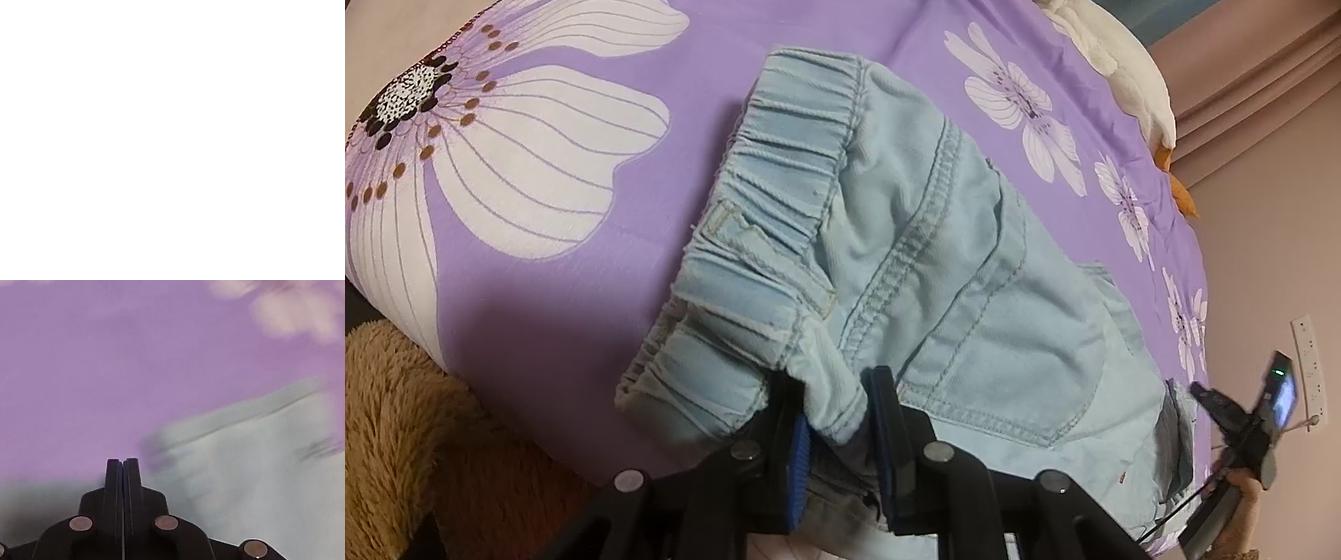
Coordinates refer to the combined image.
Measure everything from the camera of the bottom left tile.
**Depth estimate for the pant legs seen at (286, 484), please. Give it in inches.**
6.7

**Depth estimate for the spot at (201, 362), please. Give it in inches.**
8.4

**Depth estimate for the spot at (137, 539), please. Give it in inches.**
3.0

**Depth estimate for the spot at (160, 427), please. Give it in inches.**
6.8

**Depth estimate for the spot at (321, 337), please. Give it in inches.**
11.6

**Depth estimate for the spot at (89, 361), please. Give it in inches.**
7.3

